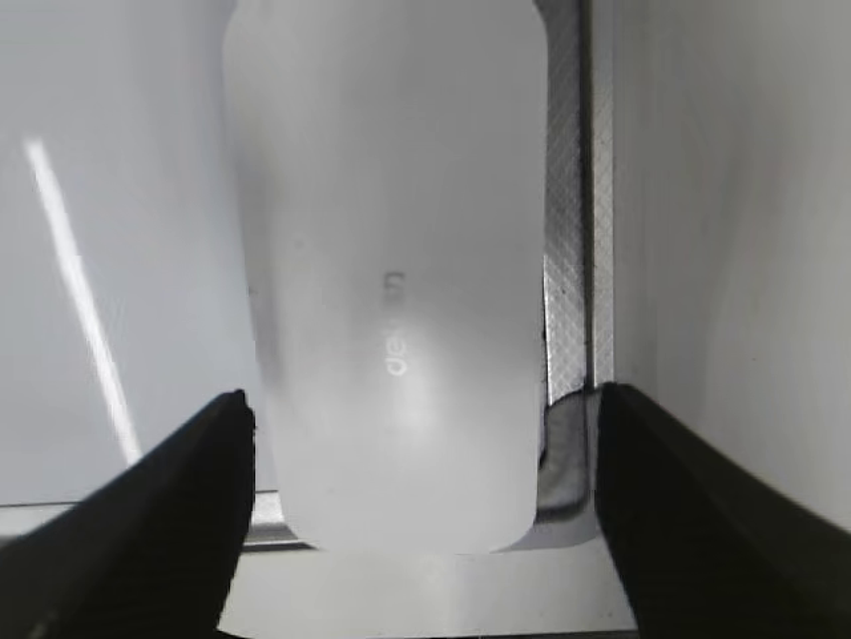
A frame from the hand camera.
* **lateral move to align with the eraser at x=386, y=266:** 0.3 in to the left
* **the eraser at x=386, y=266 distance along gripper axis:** 1.0 in
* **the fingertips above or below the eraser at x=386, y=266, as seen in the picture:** below
